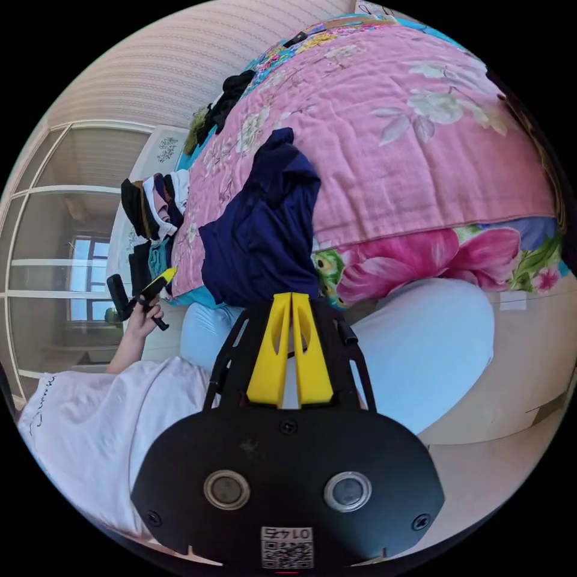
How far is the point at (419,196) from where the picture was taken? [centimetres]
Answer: 12.3 cm.
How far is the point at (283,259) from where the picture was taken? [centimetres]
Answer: 24.4 cm.
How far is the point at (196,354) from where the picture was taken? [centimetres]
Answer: 43.2 cm.
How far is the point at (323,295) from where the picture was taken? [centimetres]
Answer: 27.6 cm.
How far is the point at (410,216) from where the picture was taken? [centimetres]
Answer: 13.6 cm.
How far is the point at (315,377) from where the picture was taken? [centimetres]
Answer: 6.5 cm.
